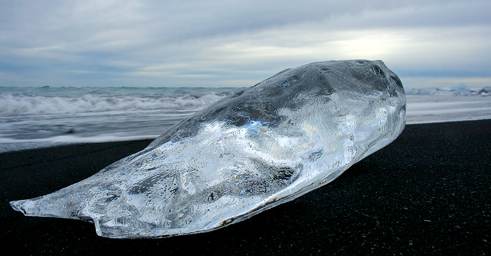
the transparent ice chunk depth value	59 centimetres
